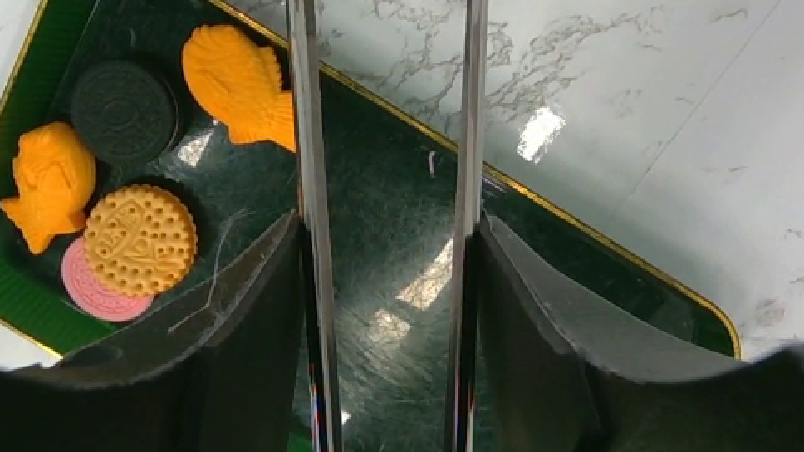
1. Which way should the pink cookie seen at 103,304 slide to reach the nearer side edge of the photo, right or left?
left
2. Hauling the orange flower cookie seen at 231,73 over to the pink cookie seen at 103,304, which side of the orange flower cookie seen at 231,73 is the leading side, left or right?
left
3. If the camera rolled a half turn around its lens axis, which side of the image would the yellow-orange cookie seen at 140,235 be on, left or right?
right
